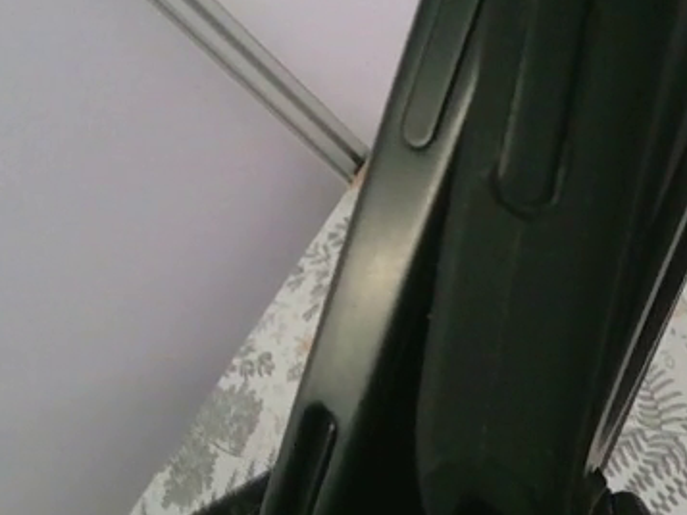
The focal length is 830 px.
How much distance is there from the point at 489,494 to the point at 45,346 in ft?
2.231

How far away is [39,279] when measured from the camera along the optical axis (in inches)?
27.23

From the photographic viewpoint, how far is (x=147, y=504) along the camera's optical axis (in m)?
0.680

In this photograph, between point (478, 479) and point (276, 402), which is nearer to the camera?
point (478, 479)

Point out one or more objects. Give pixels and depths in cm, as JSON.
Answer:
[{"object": "case", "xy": [559, 131], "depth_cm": 5.6}]

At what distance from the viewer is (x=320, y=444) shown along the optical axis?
0.221 feet

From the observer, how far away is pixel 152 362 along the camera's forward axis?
745mm

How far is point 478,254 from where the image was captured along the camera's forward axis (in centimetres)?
5.9

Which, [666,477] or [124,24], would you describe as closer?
[666,477]

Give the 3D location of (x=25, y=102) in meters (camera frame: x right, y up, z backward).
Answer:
(-0.227, 0.114, -0.672)

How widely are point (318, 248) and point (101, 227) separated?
16.9 centimetres

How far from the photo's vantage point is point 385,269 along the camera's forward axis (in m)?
0.064

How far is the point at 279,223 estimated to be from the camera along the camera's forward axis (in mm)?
792

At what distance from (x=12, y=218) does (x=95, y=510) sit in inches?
9.69

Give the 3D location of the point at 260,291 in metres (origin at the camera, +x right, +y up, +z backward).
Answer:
(-0.071, -0.031, -0.790)

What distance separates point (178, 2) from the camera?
70.5cm

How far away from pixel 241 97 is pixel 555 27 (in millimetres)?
722

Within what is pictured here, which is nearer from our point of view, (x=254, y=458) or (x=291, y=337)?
(x=254, y=458)
